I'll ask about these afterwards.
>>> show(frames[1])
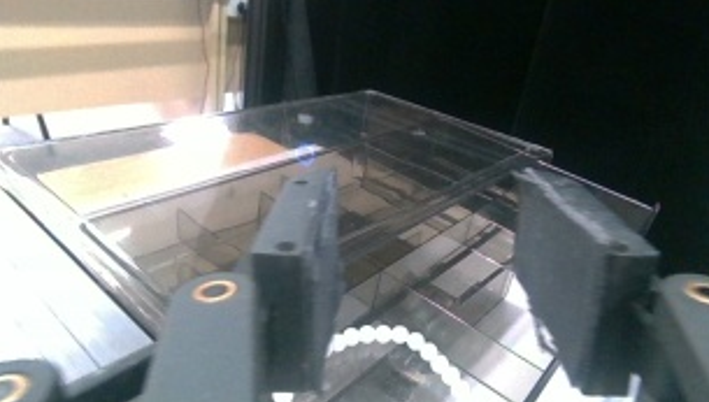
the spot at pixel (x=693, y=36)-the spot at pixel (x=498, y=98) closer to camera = the spot at pixel (x=693, y=36)
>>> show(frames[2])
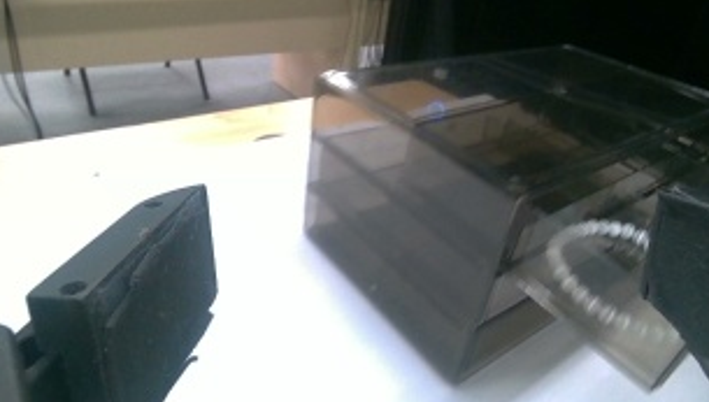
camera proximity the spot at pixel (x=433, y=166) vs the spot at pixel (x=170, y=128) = the spot at pixel (x=433, y=166)
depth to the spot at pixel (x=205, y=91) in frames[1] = 172.3 cm
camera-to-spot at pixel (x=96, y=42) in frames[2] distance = 137.8 cm
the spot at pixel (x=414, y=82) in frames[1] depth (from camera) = 124.0 cm
